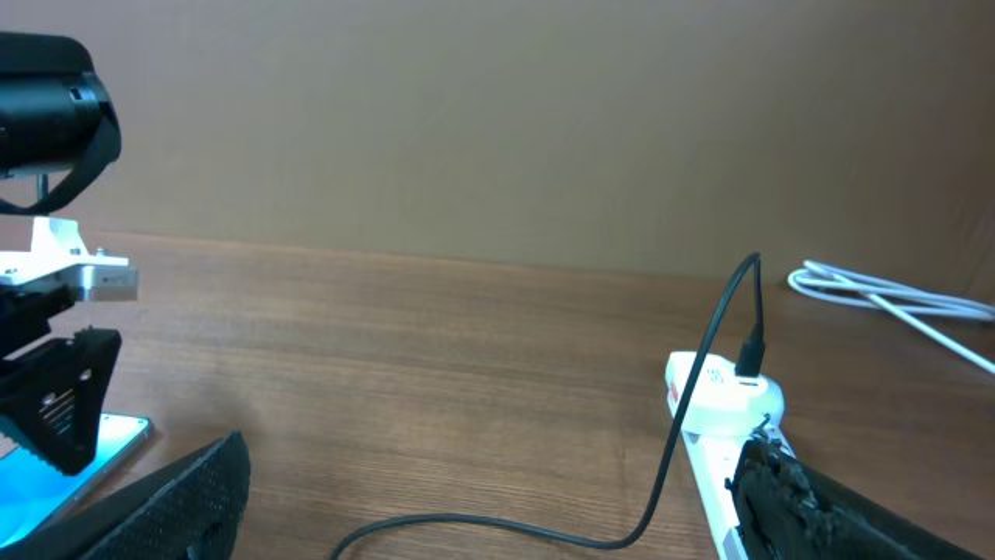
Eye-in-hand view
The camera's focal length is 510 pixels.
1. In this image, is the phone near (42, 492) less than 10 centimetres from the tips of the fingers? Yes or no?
no
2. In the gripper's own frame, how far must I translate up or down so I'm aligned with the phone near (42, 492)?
16.3 centimetres down
